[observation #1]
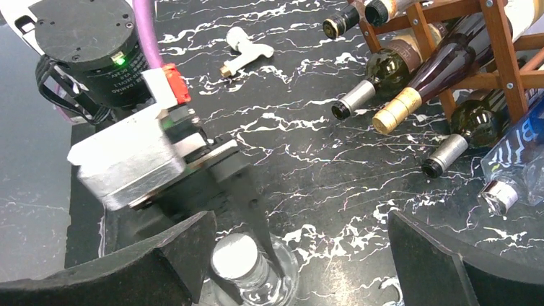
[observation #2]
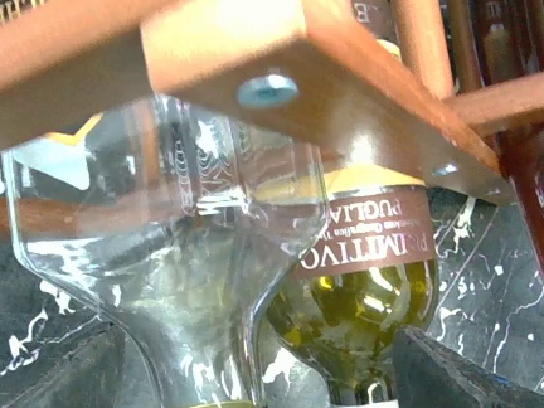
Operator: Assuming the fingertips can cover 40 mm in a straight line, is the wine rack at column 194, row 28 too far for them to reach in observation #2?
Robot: yes
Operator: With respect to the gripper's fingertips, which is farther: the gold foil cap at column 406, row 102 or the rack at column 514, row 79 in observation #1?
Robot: the rack
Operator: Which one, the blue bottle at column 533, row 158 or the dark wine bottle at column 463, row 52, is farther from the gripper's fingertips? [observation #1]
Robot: the dark wine bottle
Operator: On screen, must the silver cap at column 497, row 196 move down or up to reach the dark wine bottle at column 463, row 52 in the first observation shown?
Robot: up
